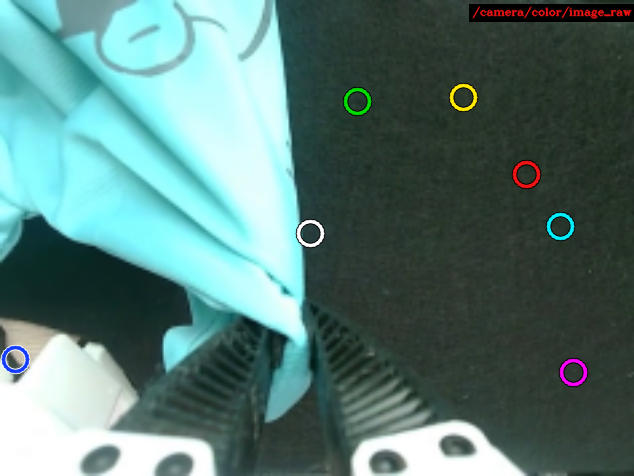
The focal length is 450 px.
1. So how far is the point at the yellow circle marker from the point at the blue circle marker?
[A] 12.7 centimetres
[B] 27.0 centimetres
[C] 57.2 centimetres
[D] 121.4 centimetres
[B]
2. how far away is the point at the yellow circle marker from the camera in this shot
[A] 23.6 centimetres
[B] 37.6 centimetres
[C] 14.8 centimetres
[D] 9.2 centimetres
[A]
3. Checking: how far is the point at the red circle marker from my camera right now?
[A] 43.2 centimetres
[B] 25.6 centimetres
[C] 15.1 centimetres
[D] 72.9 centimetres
[B]
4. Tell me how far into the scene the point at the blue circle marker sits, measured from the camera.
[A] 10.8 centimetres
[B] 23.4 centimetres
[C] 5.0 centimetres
[B]
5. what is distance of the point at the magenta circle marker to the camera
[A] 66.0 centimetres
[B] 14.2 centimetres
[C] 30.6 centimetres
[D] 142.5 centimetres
[C]
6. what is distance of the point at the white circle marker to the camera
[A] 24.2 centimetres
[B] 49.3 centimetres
[A]
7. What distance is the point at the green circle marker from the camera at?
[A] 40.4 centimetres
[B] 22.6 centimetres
[B]
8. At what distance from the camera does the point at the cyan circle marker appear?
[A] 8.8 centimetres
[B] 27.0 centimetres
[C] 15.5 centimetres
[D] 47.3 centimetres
[B]
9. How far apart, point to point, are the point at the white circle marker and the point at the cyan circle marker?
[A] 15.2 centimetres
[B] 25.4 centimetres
[A]
